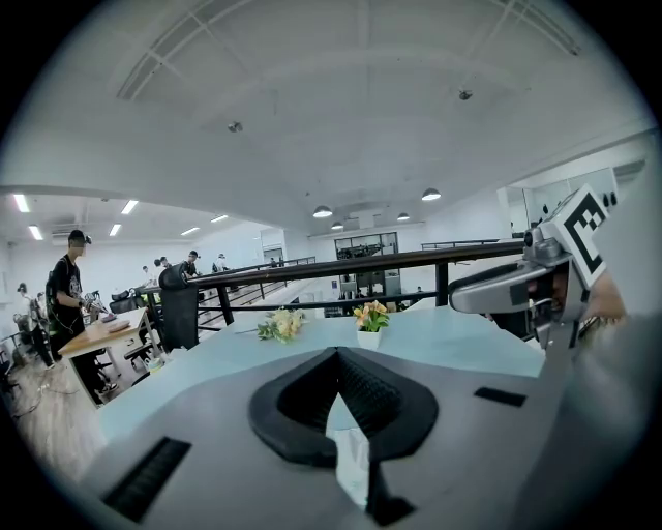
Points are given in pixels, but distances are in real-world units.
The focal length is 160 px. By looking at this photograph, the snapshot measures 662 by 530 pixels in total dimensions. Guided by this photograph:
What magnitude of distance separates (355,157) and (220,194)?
3.10 m

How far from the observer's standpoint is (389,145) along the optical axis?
292.5cm

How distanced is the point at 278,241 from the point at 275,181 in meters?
1.98

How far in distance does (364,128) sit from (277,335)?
363.3 centimetres

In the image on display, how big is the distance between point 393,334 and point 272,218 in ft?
14.37

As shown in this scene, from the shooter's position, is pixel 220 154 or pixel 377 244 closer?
pixel 220 154

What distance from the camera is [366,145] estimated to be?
2.94m

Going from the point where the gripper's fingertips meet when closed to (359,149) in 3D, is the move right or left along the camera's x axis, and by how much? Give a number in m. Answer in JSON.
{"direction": "right", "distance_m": 0.562}

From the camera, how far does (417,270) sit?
6694 mm

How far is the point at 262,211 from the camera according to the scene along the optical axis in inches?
141.39

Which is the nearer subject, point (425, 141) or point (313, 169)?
point (425, 141)

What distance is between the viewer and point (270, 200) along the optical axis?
12.376ft

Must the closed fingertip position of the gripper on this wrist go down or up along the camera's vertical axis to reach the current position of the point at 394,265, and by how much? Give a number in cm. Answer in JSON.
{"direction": "up", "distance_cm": 6.5}

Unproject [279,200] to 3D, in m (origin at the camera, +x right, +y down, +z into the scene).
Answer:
(-1.569, -1.933, 4.125)

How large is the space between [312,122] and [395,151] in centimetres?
210.9

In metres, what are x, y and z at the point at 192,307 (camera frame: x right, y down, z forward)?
(-0.921, 0.262, 0.792)

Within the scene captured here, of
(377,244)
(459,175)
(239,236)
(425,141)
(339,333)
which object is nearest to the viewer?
(339,333)

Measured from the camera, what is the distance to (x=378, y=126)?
2390mm

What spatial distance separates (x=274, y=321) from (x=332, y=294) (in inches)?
284.58

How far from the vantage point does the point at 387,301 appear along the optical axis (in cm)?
80.4

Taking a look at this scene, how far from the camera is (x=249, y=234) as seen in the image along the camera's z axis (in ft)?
15.76

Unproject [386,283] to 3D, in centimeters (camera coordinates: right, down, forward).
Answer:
(258.6, 77.1, 757.1)

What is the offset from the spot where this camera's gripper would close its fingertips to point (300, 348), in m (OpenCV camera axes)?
(-0.126, 0.226, 0.388)

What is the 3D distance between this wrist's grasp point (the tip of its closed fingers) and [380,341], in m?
0.44

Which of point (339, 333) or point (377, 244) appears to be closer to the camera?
point (339, 333)

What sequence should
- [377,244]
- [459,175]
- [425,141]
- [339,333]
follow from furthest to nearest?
[377,244] > [459,175] > [425,141] > [339,333]

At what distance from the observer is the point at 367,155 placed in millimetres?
3301
